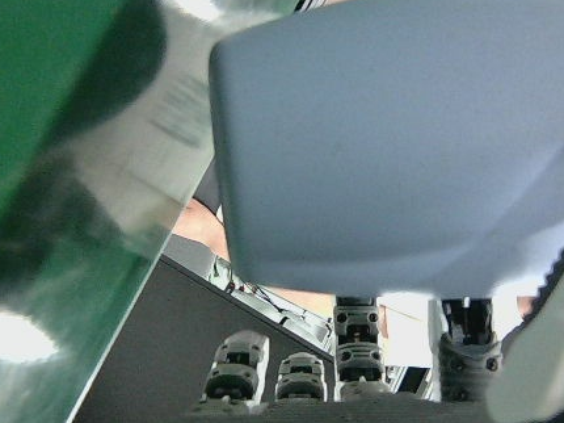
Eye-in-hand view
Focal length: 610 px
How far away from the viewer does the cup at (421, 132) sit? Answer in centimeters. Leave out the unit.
10.4
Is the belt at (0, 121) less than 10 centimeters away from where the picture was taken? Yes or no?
yes
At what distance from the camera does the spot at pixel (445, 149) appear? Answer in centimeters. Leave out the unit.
10.3
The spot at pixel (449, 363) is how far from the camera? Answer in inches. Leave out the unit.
5.8
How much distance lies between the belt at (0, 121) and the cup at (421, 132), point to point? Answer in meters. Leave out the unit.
0.064
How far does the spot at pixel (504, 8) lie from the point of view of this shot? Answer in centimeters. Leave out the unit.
10.4
